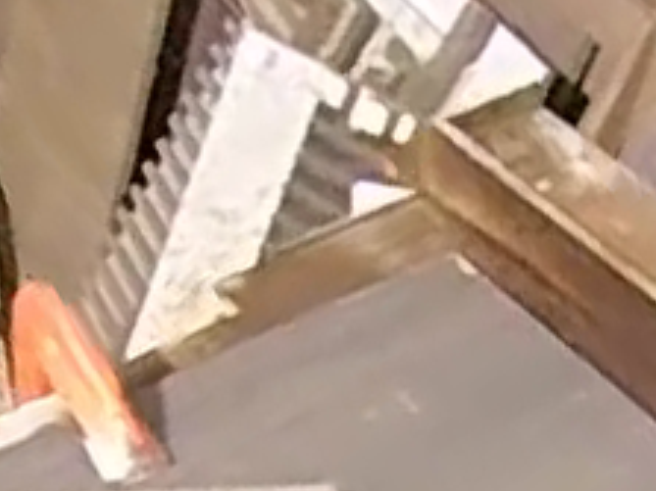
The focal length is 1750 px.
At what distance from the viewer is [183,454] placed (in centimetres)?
85.8

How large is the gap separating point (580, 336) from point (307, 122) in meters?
0.68

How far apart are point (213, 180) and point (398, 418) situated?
0.82 meters

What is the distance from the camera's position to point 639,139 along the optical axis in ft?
4.73

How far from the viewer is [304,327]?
0.93 metres

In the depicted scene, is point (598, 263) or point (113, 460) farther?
point (598, 263)

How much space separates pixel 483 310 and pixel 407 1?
739 mm

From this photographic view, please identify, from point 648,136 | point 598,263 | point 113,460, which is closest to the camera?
point 113,460

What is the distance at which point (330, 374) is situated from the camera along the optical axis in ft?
2.91

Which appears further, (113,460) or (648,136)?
(648,136)

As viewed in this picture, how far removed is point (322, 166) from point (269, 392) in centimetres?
70.1

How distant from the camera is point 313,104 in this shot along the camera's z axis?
62.17 inches

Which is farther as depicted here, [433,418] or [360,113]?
[360,113]

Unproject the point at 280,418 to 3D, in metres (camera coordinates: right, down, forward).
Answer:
(-0.023, 0.086, 0.864)

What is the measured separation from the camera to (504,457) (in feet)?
2.75

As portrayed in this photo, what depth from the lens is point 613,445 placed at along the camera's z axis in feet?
2.75

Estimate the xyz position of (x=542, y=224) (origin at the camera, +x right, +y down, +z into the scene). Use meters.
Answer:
(0.116, -0.011, 0.936)

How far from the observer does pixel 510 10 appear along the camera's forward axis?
1.72m

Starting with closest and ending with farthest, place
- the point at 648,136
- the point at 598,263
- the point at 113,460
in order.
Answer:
the point at 113,460 → the point at 598,263 → the point at 648,136

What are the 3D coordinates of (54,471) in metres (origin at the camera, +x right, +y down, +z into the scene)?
(-0.128, 0.107, 0.827)

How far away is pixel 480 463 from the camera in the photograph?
834 mm

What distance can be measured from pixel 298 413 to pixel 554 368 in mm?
130

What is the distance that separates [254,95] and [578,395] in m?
0.80
